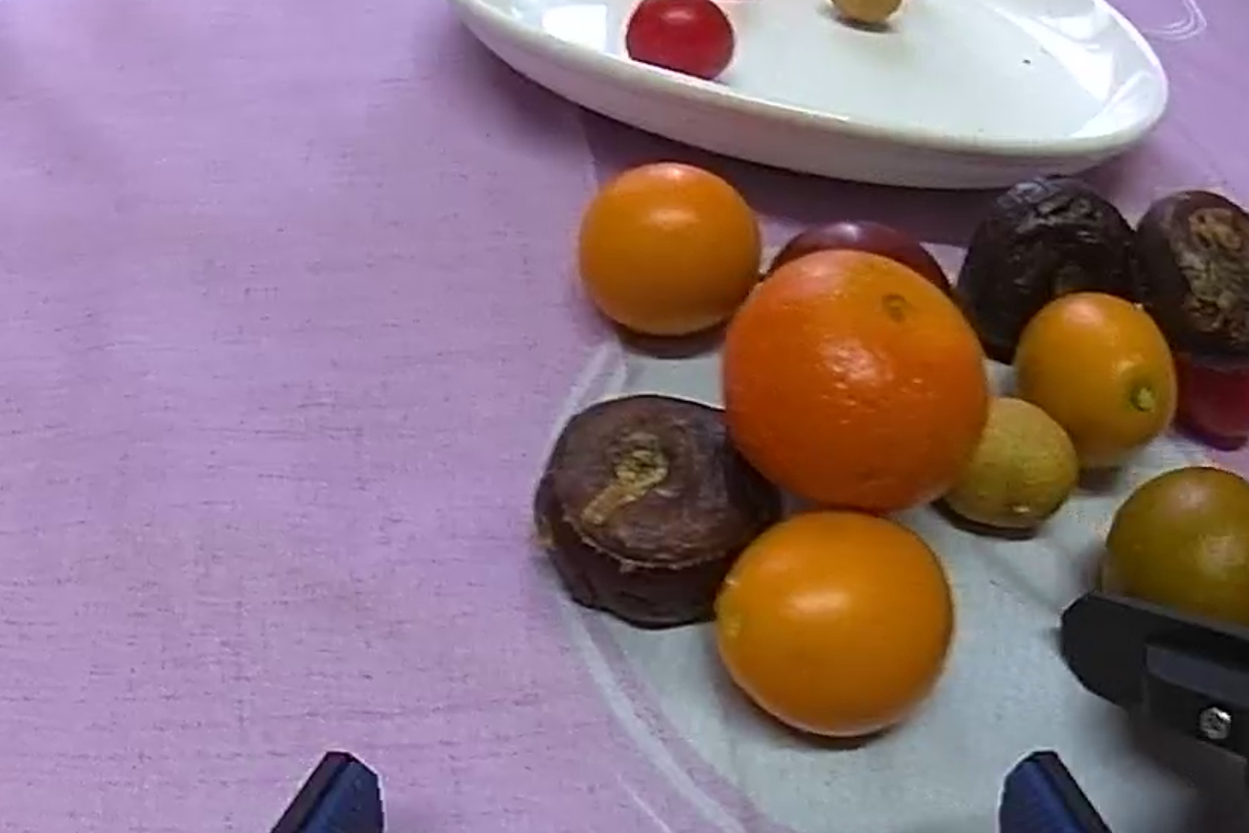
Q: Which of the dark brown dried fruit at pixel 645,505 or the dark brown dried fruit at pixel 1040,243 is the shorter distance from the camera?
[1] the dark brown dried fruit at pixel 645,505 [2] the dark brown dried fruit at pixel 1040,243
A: [1] the dark brown dried fruit at pixel 645,505
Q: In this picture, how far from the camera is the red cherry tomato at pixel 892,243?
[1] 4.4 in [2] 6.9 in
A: [2] 6.9 in
